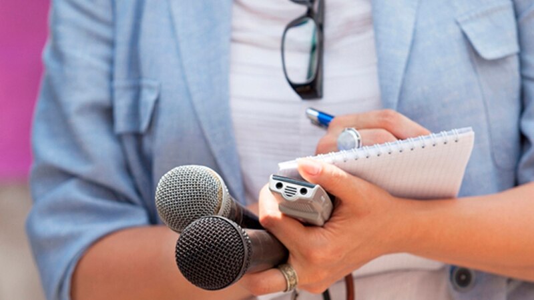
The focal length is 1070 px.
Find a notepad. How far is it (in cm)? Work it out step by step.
Location: (406, 165)
Edges: (278, 171), (466, 162)
Size in pixels = sqrt((466 - 278)**2 + (171 - 162)**2) = 188 px
Actual size ~ 14.7 cm
Distance from the camera = focal length * actual size / size in pixels = 1070 * 14.7 / 188 = 83.7 cm
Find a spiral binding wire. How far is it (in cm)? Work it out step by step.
Location: (394, 147)
Edges: (315, 157), (459, 135)
Size in pixels = sqrt((459 - 315)**2 + (157 - 135)**2) = 146 px
Actual size ~ 11.1 cm
Distance from the camera = focal length * actual size / size in pixels = 1070 * 11.1 / 146 = 81.3 cm
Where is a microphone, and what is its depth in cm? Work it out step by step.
Location: (225, 252)
Edges: (175, 255), (286, 249)
Size in pixels = sqrt((286 - 175)**2 + (255 - 249)**2) = 111 px
Actual size ~ 7.3 cm
Distance from the camera = focal length * actual size / size in pixels = 1070 * 7.3 / 111 = 70.4 cm
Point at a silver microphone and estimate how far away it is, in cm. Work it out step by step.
Location: (197, 198)
Edges: (157, 189), (257, 217)
Size in pixels = sqrt((257 - 157)**2 + (217 - 189)**2) = 104 px
Actual size ~ 7.5 cm
Distance from the camera = focal length * actual size / size in pixels = 1070 * 7.5 / 104 = 77.2 cm
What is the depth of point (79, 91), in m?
1.097
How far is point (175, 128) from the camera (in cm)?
107.3
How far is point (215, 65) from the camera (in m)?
1.070
